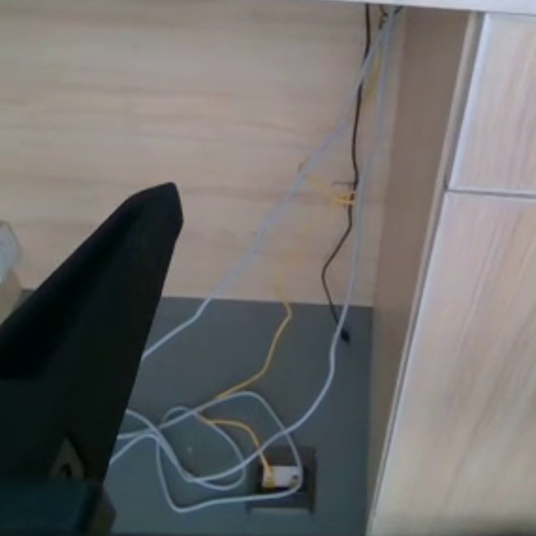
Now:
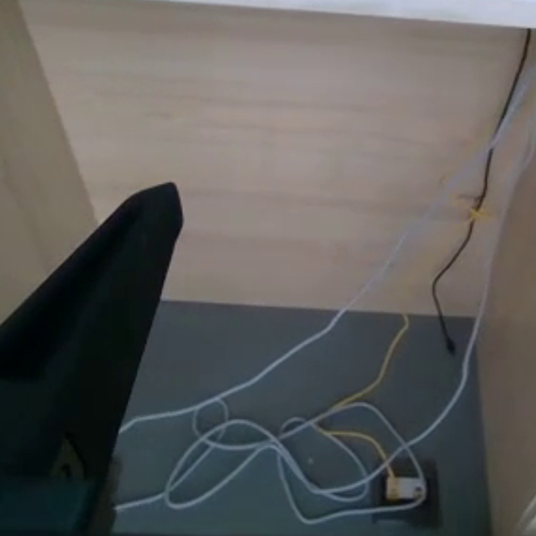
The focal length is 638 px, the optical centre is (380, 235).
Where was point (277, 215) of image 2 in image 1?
hidden
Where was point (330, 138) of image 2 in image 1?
[191, 124]
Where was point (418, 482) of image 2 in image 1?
[295, 470]
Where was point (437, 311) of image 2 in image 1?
[327, 300]
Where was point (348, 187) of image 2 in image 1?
[220, 174]
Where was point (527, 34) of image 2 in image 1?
[362, 10]
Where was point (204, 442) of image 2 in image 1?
hidden
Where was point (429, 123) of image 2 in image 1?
[287, 108]
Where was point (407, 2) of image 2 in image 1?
out of view
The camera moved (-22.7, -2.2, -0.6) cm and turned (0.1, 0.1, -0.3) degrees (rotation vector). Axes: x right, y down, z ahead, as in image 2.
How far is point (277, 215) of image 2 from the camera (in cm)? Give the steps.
In image 1: hidden, so can't triangulate
Estimated depth: about 117.3 cm
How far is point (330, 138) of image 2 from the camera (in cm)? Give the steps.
In image 1: (191, 124)
Lens distortion: small
With the camera's turn undone = (191, 124) rotated by (-0.1, -0.1, 0.3) degrees = (190, 124)
Parallax in x = 190 - 330 = -140 px
Pixels from centre = 190 - 380 = -190 px
Depth = (focal length * move right - pixels from centre * move ahead) / parallax = (638 * (-22.7) - (-190) * (-0.6)) / (-140) = (-14482.6 - 114) / (-140) = -14596.6 / (-140) = 104.3 cm
